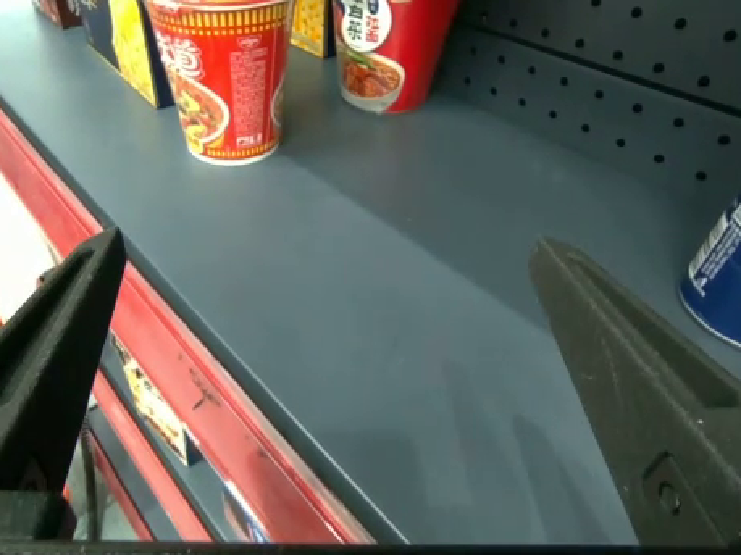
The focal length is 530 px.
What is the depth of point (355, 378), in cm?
24.2
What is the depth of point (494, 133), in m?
0.390
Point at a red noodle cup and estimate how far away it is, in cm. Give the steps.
Location: (394, 7)
Endpoints: (336, 43), (443, 43)
Span in the image = 443 − 336 = 107 px
Real span ≈ 8.0 cm
Distance = focal length × real span ÷ span in the image = 530 × 8.0 ÷ 107 = 39.6 cm
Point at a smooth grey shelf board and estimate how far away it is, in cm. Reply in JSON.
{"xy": [333, 257], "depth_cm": 29.8}
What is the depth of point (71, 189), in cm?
34.9
